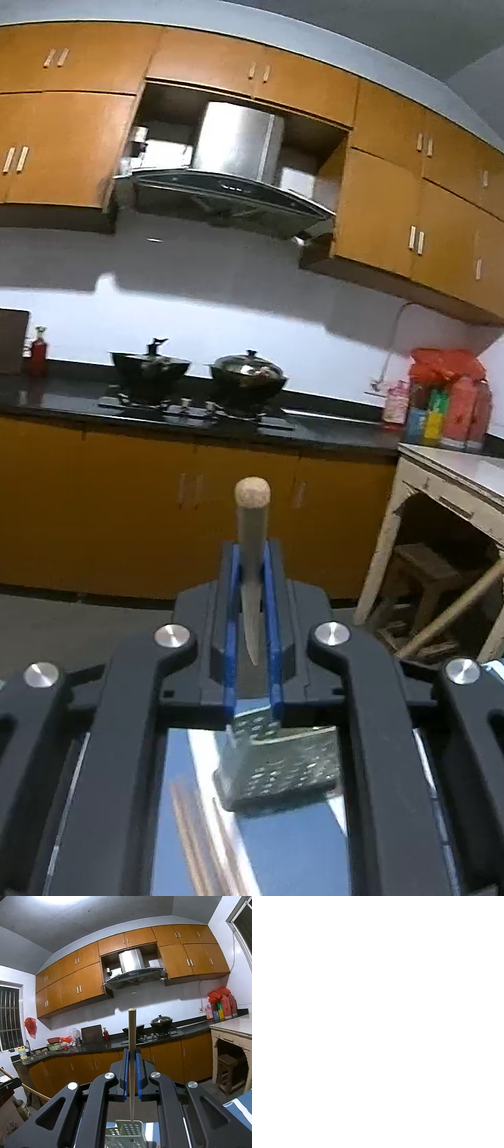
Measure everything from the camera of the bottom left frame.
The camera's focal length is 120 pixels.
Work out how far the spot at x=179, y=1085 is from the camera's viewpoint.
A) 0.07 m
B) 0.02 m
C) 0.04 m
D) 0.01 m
A
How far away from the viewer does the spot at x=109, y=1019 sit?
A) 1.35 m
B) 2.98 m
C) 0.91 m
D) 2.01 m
D
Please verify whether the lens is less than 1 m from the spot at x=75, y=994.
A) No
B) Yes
A
